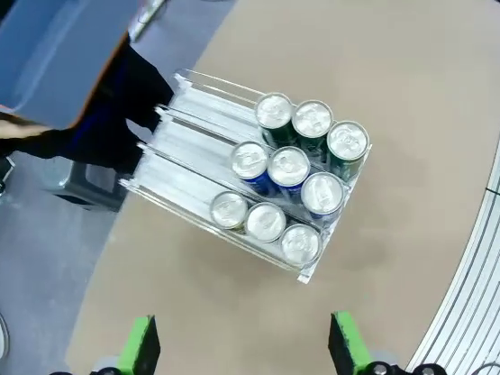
[request] Find the distance between the silver can tops at [288, 167] and the dispenser at [186, 149]. Round it.
[reply] 10 inches
